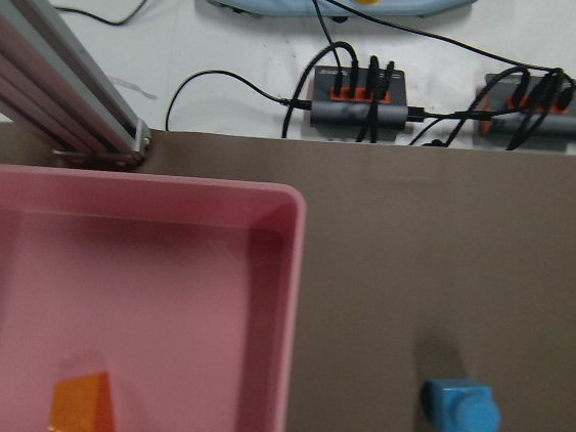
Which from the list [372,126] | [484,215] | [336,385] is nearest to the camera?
[336,385]

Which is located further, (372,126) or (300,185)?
(372,126)

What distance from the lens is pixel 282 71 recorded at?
51.0cm

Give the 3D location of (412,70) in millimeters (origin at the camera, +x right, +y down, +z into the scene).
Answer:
(133, -156, 510)

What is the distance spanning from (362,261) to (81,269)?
21.6cm

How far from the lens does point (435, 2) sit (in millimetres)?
488

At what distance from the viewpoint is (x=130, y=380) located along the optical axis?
0.345m

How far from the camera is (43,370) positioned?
1.132 ft

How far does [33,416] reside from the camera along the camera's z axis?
33.9 centimetres

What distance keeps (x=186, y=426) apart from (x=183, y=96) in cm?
32.6

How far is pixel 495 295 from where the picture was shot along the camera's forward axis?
360 millimetres

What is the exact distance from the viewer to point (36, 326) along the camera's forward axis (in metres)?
0.351

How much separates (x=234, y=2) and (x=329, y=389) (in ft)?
1.277

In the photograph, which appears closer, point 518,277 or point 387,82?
point 518,277

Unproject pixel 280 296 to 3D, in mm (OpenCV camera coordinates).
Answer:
(-5, 60, 353)

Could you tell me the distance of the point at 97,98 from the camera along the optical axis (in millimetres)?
288

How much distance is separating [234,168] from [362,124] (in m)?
0.157

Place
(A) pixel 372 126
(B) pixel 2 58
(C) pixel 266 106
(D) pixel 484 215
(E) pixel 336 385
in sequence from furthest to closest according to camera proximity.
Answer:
(C) pixel 266 106 > (A) pixel 372 126 > (D) pixel 484 215 > (E) pixel 336 385 > (B) pixel 2 58

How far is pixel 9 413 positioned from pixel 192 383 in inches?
5.32

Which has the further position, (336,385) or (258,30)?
(258,30)

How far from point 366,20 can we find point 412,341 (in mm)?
347

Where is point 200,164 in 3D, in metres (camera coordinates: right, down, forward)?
(-0.070, -0.041, 0.376)

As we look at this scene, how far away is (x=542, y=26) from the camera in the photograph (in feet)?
1.707
